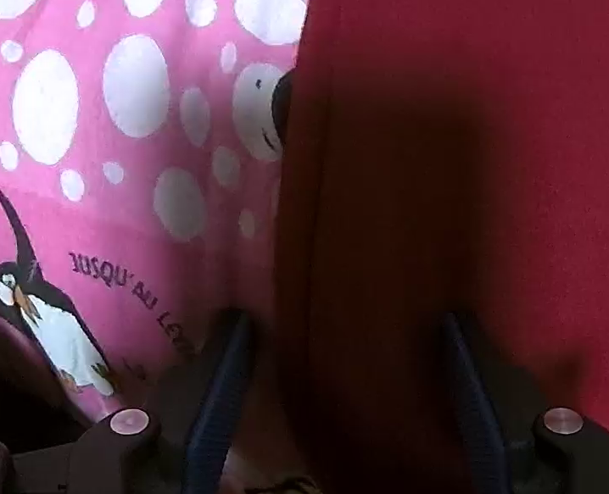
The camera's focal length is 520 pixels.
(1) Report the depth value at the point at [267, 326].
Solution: 0.116 m, roughly.
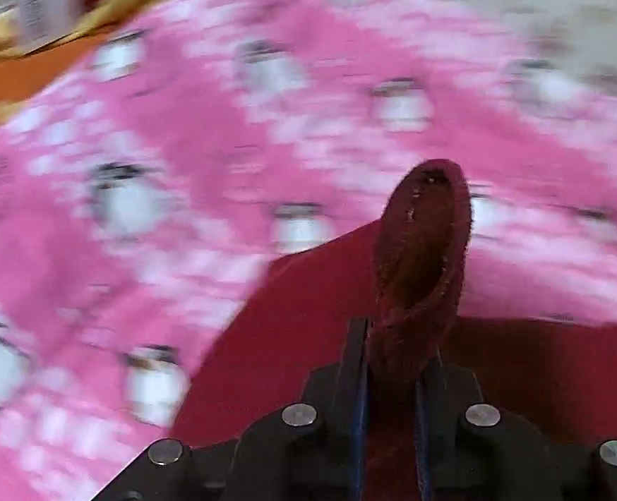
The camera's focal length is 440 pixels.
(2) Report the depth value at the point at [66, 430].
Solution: 0.198 m, roughly.
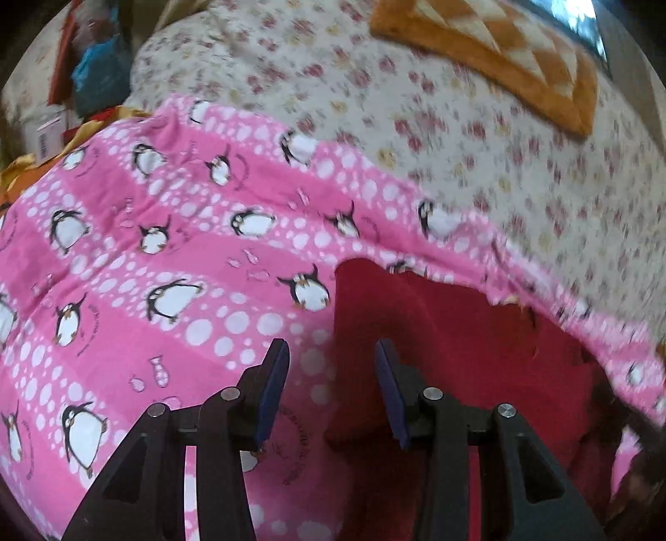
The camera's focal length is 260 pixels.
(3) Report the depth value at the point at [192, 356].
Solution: 0.155 m, roughly.
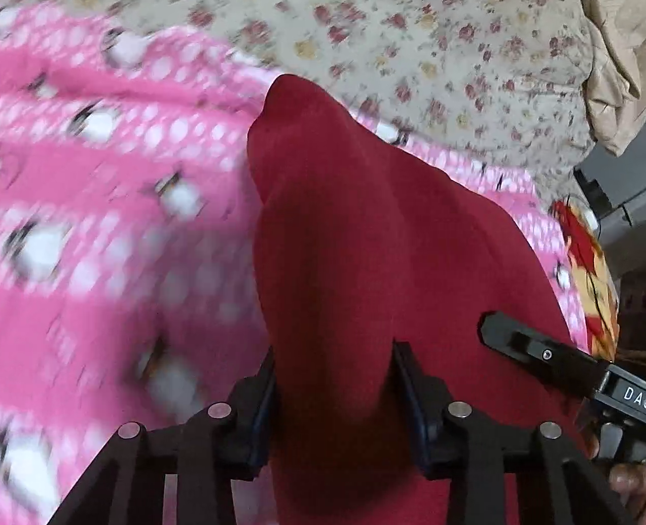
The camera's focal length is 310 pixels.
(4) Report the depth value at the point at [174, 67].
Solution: 0.230 m, roughly.
